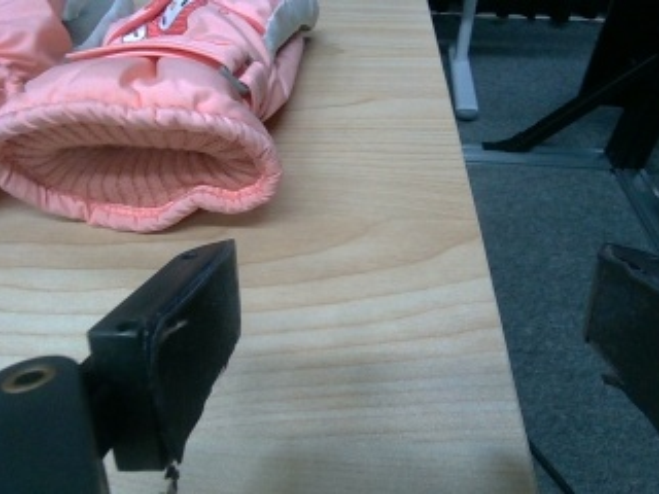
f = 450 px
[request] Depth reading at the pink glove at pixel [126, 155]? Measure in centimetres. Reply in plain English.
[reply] 16.2 cm or so.
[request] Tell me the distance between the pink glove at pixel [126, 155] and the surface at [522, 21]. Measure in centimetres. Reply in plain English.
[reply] Looks like 218.3 cm.
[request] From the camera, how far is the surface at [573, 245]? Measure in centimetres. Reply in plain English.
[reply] It's 97.1 cm away.
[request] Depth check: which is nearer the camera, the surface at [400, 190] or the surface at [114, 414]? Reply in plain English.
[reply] Should be the surface at [114, 414].
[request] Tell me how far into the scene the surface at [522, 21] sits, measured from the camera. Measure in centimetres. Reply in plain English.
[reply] I'd estimate 189.3 cm.
